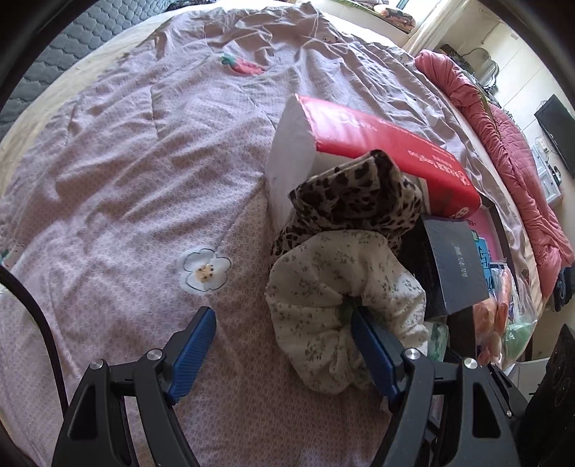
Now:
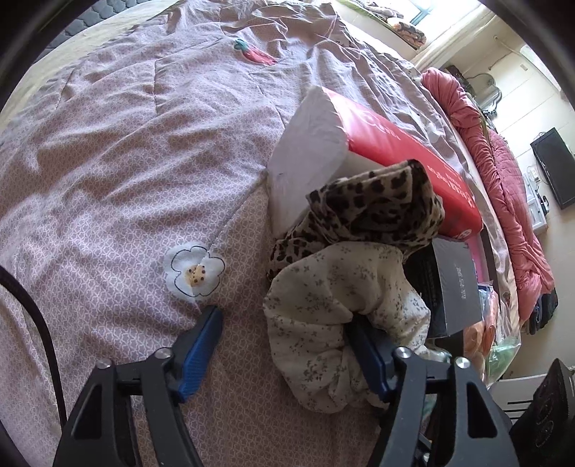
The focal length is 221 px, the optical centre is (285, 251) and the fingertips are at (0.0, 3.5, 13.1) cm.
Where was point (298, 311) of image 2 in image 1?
[295, 297]
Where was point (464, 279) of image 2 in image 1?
[464, 257]
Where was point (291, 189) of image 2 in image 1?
[283, 190]
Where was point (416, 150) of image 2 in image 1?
[397, 138]
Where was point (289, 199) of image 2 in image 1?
[282, 199]
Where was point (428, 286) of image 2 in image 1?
[425, 267]
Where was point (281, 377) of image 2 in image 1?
[288, 360]
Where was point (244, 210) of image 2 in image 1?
[246, 214]
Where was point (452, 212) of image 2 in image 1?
[443, 193]
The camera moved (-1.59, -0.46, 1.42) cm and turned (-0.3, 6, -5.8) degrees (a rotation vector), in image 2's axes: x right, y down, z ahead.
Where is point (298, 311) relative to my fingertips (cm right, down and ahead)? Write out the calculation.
In image 1: (295, 297)
Lens distortion: small
Corrected for the turn = (295, 297) rotated by (0.3, -6, 5.8) degrees = (267, 295)
Disparity in x = 267 - 298 = -31 px
Pixels from centre = 267 - 285 = -18 px
Depth = (focal length * move right - pixels from centre * move ahead) / disparity = (221 * (-1.59) - (-18) * 1.42) / (-31) = (-351.39 - (-25.56)) / (-31) = -325.83 / (-31) = 10.5 cm
Right of the camera ≈ 0.6 cm
Down from the camera ≈ 3.0 cm
From the fingertips = (right, down, depth) - fingertips = (0.6, 3.0, 10.5) - (0.0, 3.5, 13.1) = (0.6, -0.5, -2.6) cm
Would closing now pinch that exact spot? maybe
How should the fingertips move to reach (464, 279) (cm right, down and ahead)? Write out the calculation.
In image 1: (464, 257)
Lens distortion: too large to triangulate
Depth ≈ 13.1 cm
Right of the camera ≈ 14.2 cm
Down from the camera ≈ 2.2 cm
From the fingertips = (right, down, depth) - fingertips = (14.2, 2.2, 13.1) - (0.0, 3.5, 13.1) = (14.2, -1.3, 0.0) cm
Would closing now pinch that exact spot? no
